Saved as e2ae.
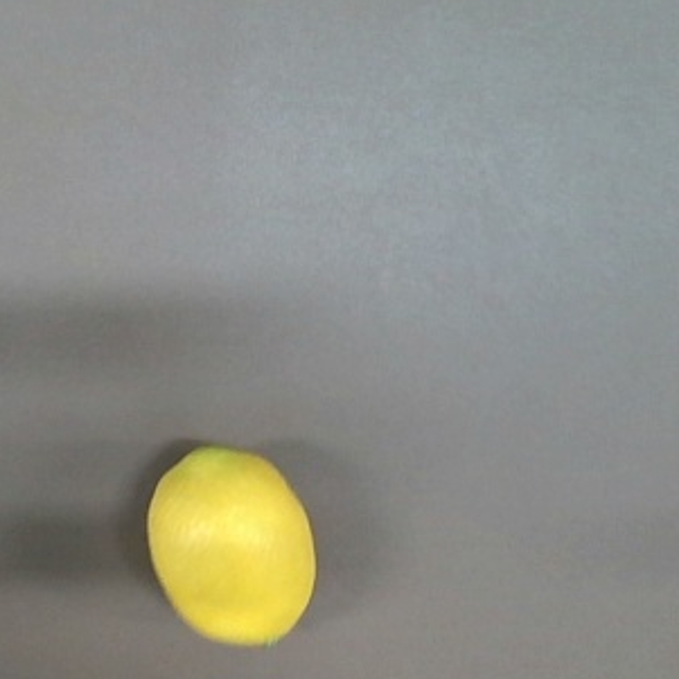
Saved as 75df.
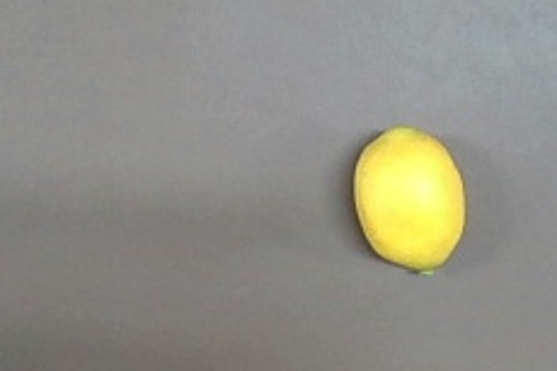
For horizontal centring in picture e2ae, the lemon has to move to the right.
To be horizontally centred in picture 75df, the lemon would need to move left.
